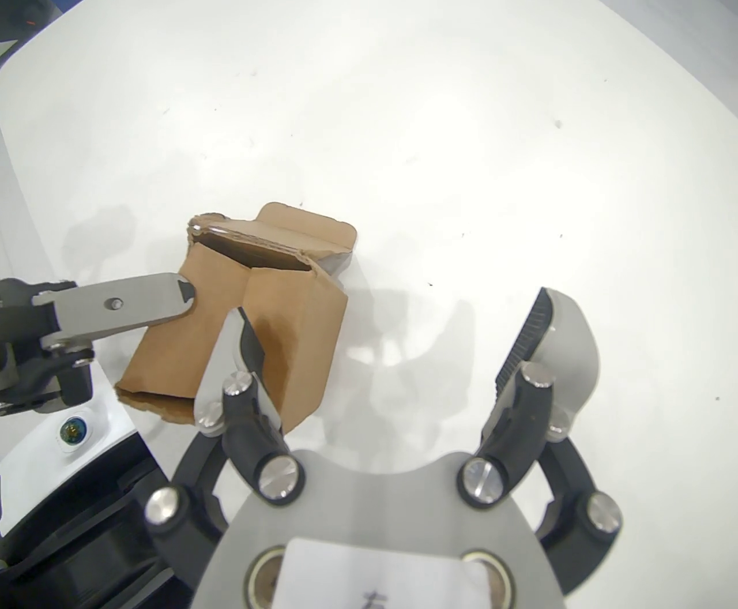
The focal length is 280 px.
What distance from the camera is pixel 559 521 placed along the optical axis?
2.42 inches

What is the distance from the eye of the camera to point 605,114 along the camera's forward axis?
241 millimetres

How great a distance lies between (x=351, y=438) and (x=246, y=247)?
0.461ft

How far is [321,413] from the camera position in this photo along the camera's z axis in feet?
0.62

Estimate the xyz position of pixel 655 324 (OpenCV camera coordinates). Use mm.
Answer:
(211, 26, 201)

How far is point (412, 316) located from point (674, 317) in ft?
0.66

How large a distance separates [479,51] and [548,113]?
0.09 meters

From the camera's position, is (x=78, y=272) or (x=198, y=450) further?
(x=78, y=272)

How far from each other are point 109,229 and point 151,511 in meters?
0.25

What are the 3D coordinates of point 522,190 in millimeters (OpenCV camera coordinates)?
(120, -81, 224)

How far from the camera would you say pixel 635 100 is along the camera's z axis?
0.25 meters

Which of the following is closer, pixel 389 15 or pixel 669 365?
pixel 669 365

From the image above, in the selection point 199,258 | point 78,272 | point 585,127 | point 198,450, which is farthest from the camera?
point 585,127

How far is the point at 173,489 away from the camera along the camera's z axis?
0.06 m

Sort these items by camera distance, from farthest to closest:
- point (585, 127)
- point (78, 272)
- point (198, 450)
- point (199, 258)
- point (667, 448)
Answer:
point (585, 127), point (78, 272), point (667, 448), point (199, 258), point (198, 450)

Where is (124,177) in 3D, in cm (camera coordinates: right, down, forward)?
(-22.2, -9.8, 22.7)

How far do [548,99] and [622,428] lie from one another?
27.7cm

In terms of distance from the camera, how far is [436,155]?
23.0 cm

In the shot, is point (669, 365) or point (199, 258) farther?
point (669, 365)

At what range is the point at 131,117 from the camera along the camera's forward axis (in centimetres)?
24.0

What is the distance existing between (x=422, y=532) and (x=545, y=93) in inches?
13.04

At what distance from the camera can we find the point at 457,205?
221mm

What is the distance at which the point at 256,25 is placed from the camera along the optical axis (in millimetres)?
263
